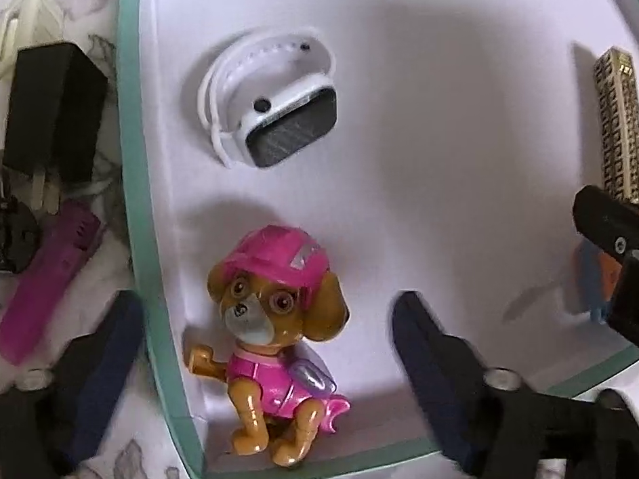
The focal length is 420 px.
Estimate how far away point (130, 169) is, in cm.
14.2
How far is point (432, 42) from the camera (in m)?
0.171
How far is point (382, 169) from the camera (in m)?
0.159
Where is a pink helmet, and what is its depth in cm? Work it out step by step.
Pixel: (283, 254)
Edges: (236, 246), (324, 274)
Size in pixels = sqrt((324 - 236)**2 + (274 - 246)**2) = 92 px
True size ~ 2.8 cm
Distance from the camera = focal length * true size / size in pixels = 420 * 2.8 / 92 = 12.8 cm
